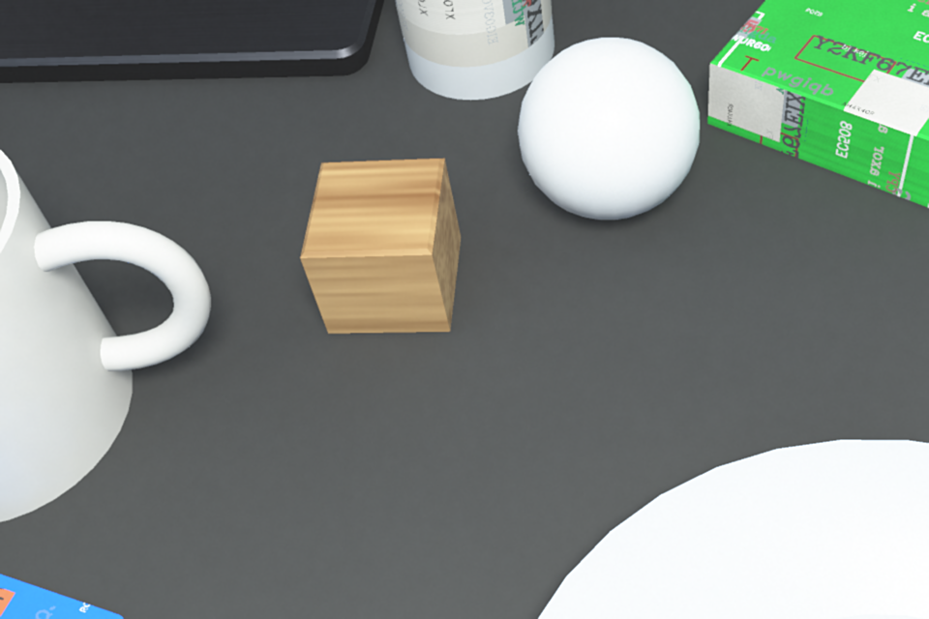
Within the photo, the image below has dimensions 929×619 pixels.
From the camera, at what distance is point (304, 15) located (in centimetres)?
44.0

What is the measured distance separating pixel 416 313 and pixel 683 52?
0.15m

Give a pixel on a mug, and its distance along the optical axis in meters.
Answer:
[73, 342], 0.318 meters

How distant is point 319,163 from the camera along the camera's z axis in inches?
15.97

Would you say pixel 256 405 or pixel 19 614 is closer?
pixel 19 614

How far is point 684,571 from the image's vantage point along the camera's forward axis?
281mm

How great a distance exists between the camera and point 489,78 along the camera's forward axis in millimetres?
408

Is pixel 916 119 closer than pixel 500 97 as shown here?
Yes

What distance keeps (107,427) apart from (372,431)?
78 mm

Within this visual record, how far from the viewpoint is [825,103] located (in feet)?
1.16

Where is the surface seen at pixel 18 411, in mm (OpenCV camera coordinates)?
(-117, 27, 307)

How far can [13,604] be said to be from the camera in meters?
0.31

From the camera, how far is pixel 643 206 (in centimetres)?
34.8

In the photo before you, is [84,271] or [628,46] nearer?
[628,46]

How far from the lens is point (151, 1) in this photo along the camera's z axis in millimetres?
459

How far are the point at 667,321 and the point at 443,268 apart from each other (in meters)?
0.07

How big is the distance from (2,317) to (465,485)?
12.7cm

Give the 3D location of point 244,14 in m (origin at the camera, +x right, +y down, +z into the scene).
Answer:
(-0.084, -0.112, 0.445)
